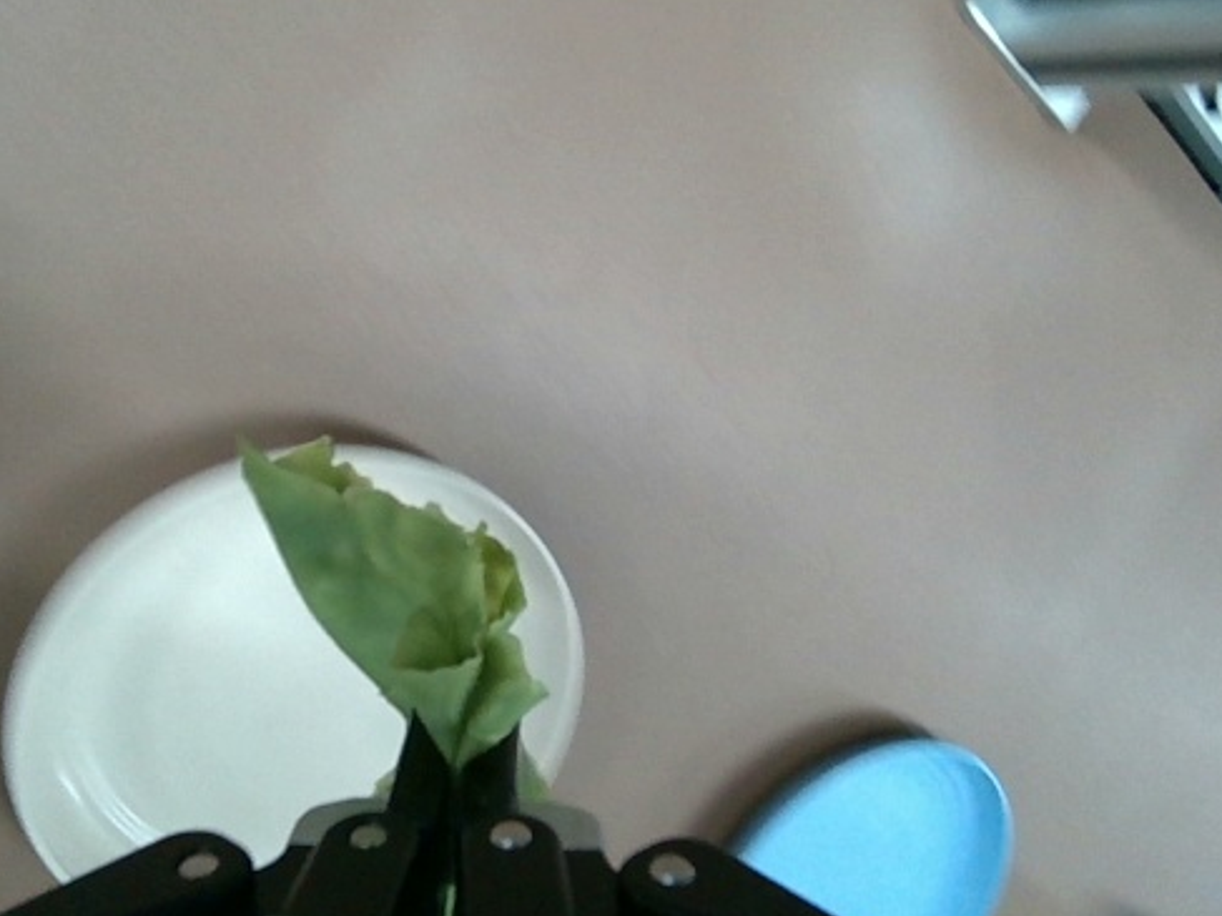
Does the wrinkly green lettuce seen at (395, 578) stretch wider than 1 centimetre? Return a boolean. true
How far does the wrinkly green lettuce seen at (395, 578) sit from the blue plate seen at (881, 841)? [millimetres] 462 millimetres
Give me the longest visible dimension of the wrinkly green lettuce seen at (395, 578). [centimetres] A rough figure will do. 6 centimetres
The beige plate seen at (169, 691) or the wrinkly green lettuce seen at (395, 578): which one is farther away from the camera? the beige plate
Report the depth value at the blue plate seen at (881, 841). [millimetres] 509 millimetres
